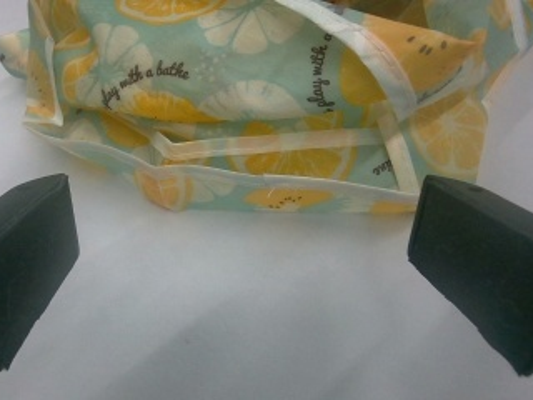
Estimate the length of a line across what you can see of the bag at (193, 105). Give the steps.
Actual size ≈ 21.1 cm
Opposite edges: (27, 105), (483, 105)
Size in the image = 483 - 27 = 456 px
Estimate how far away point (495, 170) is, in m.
0.149
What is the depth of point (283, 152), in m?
0.141
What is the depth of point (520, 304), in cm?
6.3
